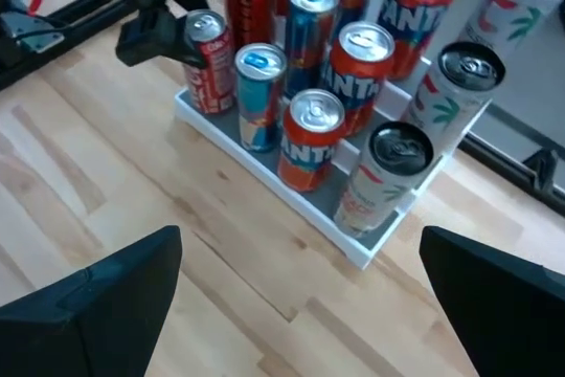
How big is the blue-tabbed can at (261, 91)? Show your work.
Actual span ≈ 13.3 cm
Endpoints: (261, 43), (261, 151)
Span in the image = 151 − 43 = 108 px
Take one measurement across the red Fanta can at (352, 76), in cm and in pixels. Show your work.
Actual span ≈ 6.1 cm
Endpoints: (325, 66), (380, 87)
Span in the image = √((380 − 325)² + (87 − 66)²) = 59 px
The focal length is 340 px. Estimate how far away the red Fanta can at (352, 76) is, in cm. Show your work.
Distance = focal length × actual span / span in the image = 340 × 6.1 / 59 = 35.2 cm
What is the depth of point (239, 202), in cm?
46.4
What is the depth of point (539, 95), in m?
1.683
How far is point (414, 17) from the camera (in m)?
0.336
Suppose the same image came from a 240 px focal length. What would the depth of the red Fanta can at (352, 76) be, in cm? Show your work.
Distance = focal length × actual span / span in the image = 240 × 6.1 / 59 = 24.8 cm
